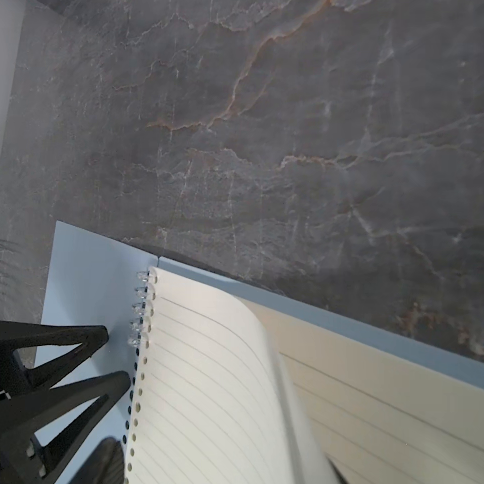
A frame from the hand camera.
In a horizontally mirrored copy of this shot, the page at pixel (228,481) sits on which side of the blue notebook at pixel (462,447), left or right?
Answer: right
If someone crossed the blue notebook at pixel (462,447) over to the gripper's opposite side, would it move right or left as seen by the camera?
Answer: left
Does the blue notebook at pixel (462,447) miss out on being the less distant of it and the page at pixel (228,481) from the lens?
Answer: no
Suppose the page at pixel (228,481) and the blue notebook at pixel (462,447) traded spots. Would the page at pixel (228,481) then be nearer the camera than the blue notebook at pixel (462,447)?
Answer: yes
